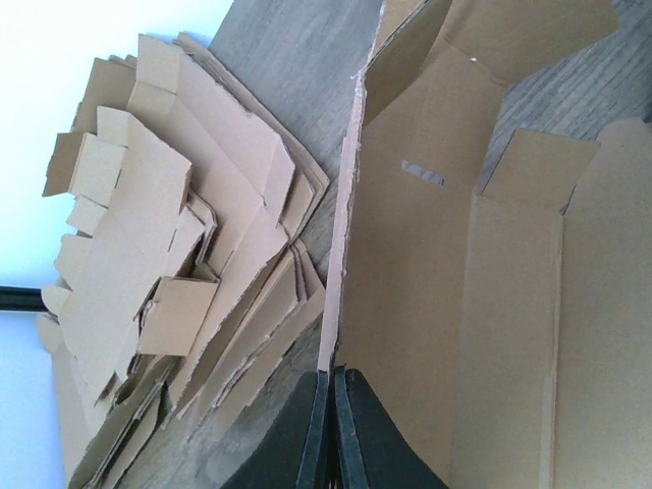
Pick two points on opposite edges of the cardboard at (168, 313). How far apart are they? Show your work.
True span ~ 5.5 cm
Endpoints: (147, 304), (199, 327)
Span in the image = sqrt((199 - 147)**2 + (327 - 304)**2) = 57 px
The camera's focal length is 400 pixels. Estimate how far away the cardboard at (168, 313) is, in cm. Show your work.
Depth = focal length * true span / span in the image = 400 * 5.5 / 57 = 38.6 cm
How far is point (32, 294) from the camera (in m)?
0.673
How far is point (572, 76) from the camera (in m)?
0.216
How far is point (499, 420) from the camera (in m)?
0.180
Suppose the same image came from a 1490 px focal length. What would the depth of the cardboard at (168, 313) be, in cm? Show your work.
Depth = focal length * true span / span in the image = 1490 * 5.5 / 57 = 143.8 cm
